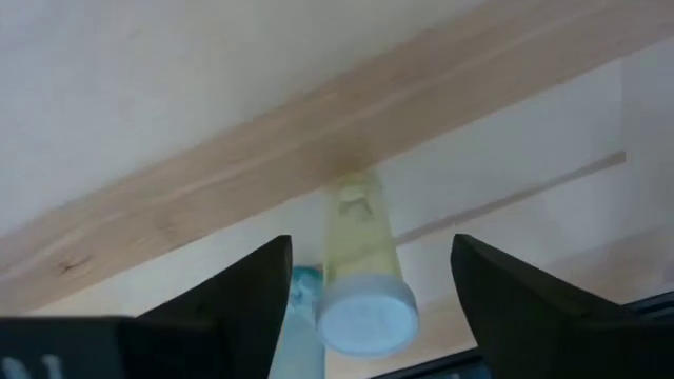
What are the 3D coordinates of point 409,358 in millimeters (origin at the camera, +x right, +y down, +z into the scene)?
(44, 111, 224)

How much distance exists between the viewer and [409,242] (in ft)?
0.516

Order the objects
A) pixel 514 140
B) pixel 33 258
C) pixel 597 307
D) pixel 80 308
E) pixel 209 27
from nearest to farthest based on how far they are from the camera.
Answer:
pixel 597 307 → pixel 209 27 → pixel 514 140 → pixel 33 258 → pixel 80 308

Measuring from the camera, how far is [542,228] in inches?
6.19

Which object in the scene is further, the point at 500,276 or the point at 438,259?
the point at 438,259

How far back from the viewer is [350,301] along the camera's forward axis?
82 millimetres

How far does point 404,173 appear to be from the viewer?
0.438 feet

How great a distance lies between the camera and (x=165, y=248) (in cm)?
15.1

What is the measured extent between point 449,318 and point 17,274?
21.9 centimetres

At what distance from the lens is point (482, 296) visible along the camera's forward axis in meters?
0.086

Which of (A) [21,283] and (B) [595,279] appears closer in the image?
(A) [21,283]

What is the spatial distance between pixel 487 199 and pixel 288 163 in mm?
84

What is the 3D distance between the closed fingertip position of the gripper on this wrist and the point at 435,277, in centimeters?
7.9

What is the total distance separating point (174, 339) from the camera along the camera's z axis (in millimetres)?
46

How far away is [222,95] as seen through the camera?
111 mm

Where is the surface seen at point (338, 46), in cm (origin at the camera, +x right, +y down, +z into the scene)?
(-0.1, -4.3, 10.3)

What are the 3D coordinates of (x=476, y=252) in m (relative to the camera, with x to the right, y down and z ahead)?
(0.035, 0.016, 0.089)

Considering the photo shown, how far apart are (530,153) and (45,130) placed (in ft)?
0.570

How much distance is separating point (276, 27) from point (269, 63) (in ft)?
0.036

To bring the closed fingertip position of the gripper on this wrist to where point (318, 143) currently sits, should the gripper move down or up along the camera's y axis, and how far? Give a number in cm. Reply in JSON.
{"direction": "up", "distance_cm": 3.5}

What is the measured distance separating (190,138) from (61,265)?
9.8cm

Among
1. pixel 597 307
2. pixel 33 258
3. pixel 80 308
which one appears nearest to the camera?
pixel 597 307

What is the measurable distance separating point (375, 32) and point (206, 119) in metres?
0.062

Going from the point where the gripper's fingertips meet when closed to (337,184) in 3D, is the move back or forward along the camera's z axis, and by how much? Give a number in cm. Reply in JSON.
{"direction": "forward", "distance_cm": 2.5}

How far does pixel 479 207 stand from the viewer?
0.147m

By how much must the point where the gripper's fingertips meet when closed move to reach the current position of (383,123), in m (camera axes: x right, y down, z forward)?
(0.004, -0.042, 0.011)

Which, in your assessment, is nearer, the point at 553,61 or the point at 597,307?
the point at 597,307
